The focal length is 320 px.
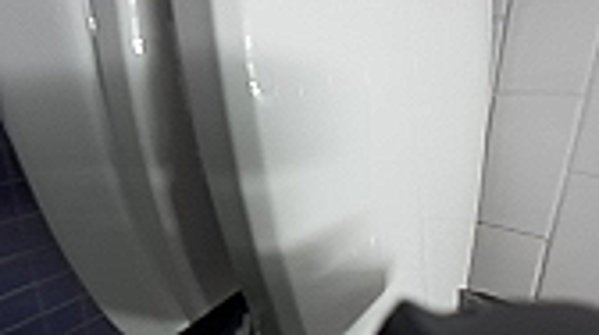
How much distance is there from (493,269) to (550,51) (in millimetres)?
258

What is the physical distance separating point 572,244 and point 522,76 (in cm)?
19.3

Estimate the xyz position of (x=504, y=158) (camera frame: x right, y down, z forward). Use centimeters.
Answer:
(24.7, -2.1, 37.5)

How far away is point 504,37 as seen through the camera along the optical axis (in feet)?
1.173

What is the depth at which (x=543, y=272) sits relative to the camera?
370 mm

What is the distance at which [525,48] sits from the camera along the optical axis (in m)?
0.347

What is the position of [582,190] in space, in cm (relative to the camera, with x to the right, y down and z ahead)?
(30.5, 1.5, 33.6)

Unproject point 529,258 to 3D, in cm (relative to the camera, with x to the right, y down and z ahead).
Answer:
(27.7, 9.7, 37.6)

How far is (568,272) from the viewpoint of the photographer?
1.167 ft

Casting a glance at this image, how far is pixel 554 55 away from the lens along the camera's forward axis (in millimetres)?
332

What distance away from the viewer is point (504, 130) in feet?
1.216

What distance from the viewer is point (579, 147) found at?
33.2cm

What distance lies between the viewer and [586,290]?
349mm

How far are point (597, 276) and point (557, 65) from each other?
0.229 metres

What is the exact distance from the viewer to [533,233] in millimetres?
370

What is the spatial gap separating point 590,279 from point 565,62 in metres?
0.235
